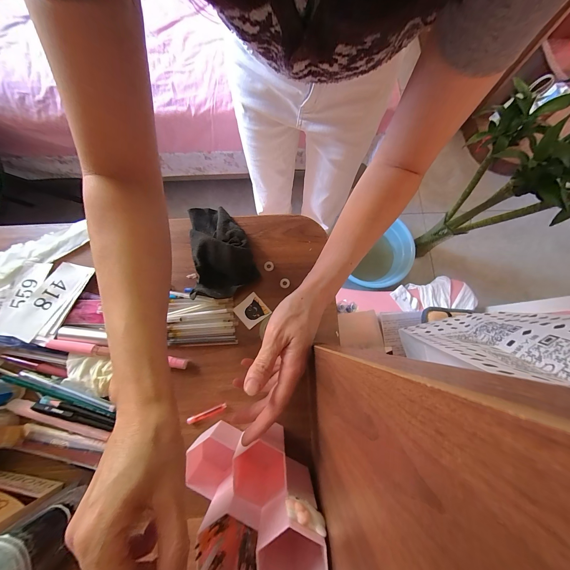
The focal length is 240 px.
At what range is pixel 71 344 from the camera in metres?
0.32

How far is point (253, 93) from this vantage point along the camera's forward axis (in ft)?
1.63

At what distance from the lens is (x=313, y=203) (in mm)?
737

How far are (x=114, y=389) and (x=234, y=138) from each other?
3.220ft

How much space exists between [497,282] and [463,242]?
0.883 ft

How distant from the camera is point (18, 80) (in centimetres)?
81.9

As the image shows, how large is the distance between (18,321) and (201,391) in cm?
25.7

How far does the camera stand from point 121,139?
0.740 feet

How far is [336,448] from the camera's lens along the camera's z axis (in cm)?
23.6

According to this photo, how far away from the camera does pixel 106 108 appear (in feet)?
0.69

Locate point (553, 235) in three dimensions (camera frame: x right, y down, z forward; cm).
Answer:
(150.1, -27.8, 133.5)

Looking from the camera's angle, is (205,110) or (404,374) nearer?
(404,374)

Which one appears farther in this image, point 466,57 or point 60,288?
point 60,288

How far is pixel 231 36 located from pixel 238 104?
49.6 centimetres

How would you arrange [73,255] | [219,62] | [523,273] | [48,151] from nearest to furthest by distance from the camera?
[73,255]
[219,62]
[48,151]
[523,273]

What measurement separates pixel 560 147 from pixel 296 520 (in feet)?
2.76

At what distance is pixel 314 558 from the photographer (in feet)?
0.75

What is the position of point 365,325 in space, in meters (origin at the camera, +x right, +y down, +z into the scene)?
(0.210, 0.105, 0.625)

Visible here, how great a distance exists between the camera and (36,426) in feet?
1.00

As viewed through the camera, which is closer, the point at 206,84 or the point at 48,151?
the point at 206,84

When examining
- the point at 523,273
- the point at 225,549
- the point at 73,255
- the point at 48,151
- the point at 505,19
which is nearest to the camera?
the point at 505,19

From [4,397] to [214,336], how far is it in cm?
26.5

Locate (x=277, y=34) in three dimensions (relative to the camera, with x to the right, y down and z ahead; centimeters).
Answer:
(-0.8, -26.8, 25.5)
